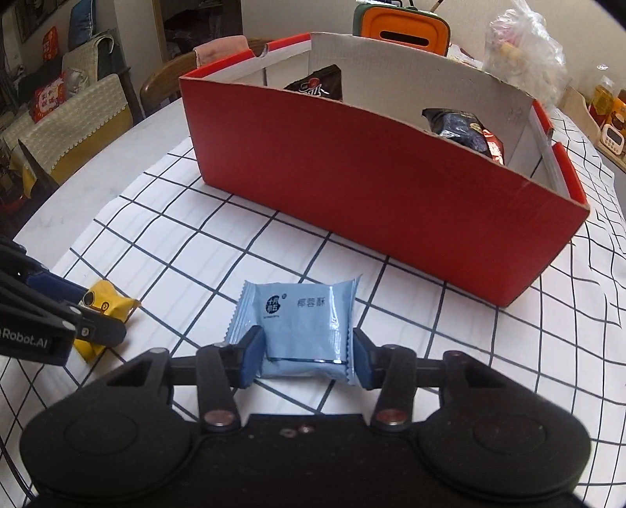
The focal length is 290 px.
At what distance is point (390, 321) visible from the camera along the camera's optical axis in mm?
177

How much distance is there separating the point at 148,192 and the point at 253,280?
15.5 cm

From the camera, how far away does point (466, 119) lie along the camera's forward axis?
6.74 inches

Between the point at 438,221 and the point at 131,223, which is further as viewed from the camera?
the point at 131,223

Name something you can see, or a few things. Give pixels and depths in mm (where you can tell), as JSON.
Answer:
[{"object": "blue packet", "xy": [301, 324], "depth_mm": 138}, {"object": "orange container", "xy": [403, 27], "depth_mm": 401}, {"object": "red box", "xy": [372, 187], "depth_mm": 163}, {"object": "plastic bag", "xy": [524, 51]}, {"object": "yellow packet", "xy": [105, 305], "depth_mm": 152}]

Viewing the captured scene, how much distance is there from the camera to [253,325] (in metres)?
0.15

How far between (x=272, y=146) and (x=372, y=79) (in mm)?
208

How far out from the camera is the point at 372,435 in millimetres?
52

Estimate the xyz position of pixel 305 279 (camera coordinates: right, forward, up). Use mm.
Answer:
(-1, 195, -10)

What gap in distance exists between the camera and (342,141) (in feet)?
0.48

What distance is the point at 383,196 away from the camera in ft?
0.54

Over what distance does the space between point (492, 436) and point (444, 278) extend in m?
0.16

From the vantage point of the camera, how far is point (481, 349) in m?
0.16

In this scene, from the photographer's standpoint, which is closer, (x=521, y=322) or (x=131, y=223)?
(x=521, y=322)

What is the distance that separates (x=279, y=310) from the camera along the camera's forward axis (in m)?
0.14

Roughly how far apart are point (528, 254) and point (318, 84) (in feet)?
0.61

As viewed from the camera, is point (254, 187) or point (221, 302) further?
point (254, 187)

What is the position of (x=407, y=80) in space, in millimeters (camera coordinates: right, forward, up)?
(113, 269, 211)
